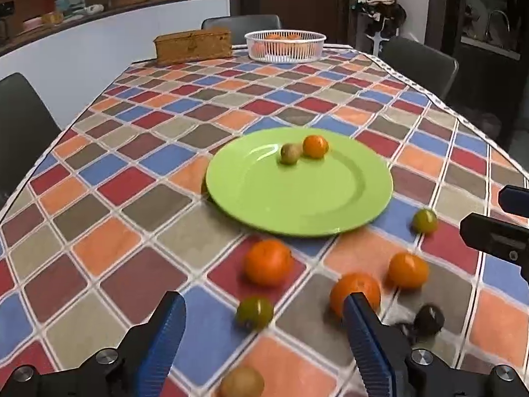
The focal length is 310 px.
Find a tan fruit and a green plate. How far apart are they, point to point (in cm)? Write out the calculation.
Tan fruit: pixel (241, 386), depth ≈ 17.3 cm
Green plate: pixel (268, 199), depth ≈ 33.6 cm
Offset across the image ≈ 12.8 cm
Depth offset = 33.6 - 17.3 = 16.3 cm
Total distance = √(offset across the image² + depth offset²) = √(12.8² + 16.3²) = 20.7 cm
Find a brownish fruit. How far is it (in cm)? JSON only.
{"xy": [291, 153], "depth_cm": 37.8}
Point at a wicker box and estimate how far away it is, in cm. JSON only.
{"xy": [193, 46], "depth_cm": 85.8}
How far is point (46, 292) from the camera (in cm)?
24.8
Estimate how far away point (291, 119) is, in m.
0.505
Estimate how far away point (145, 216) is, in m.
0.329
